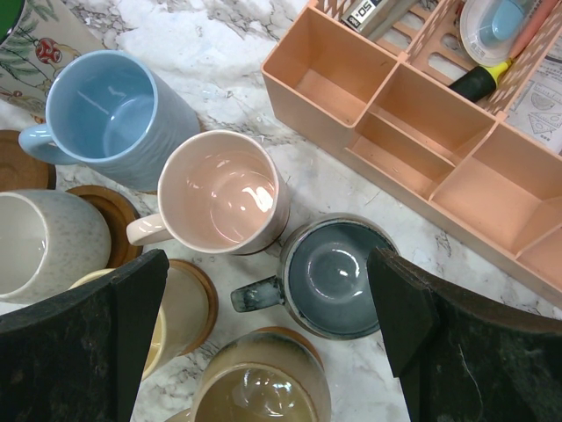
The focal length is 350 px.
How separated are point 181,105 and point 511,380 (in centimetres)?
30.2

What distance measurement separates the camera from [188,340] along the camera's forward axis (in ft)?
0.919

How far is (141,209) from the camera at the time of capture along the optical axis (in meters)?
0.344

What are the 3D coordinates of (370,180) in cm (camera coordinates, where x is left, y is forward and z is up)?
(-8.2, 32.4, 3.0)

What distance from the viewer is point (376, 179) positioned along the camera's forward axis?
31.0cm

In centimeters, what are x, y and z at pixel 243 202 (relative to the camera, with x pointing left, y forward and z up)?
(3.7, 32.6, 0.9)

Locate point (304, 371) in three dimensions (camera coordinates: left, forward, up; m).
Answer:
(-0.015, 0.237, -0.109)

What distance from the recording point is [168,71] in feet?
1.178

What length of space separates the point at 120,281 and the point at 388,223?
262mm

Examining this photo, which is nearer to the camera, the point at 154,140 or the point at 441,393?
the point at 441,393

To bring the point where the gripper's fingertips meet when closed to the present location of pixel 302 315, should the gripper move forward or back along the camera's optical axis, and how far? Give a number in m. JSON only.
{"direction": "forward", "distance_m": 0.079}

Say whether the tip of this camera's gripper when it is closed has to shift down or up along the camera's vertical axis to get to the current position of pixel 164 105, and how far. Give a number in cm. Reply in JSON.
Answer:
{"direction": "up", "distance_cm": 10.0}

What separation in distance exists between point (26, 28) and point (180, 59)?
0.137 metres

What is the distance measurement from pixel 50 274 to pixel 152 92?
178 mm

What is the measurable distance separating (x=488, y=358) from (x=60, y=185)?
0.400m

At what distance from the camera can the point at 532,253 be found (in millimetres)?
303

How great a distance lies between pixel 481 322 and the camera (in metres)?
0.069

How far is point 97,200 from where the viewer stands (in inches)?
13.37

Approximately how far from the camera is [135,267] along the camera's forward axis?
11.7cm

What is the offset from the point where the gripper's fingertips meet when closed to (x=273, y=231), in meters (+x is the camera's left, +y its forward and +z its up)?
(0.001, 0.136, 0.003)

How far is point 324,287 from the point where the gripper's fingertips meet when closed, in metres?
0.113

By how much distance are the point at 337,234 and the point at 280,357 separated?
0.304ft

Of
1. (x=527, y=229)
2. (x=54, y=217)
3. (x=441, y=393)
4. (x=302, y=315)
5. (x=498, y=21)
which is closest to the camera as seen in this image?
(x=441, y=393)

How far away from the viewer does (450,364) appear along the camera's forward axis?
0.261 feet

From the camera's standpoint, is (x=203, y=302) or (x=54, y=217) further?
(x=203, y=302)

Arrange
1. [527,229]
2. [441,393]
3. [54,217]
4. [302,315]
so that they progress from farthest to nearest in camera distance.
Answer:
1. [527,229]
2. [54,217]
3. [302,315]
4. [441,393]
